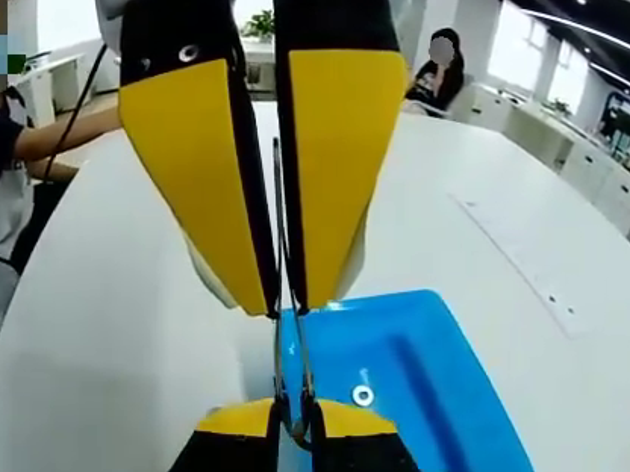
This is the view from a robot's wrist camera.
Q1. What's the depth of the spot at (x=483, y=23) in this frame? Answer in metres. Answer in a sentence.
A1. Its depth is about 3.234 m.

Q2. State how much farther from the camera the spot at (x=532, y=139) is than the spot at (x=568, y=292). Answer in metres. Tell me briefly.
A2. Around 2.090 m, I think.

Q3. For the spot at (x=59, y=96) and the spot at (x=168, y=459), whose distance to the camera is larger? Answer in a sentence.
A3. It's the spot at (x=59, y=96).

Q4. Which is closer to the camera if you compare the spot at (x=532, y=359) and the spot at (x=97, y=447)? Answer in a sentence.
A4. I'd say the spot at (x=97, y=447).

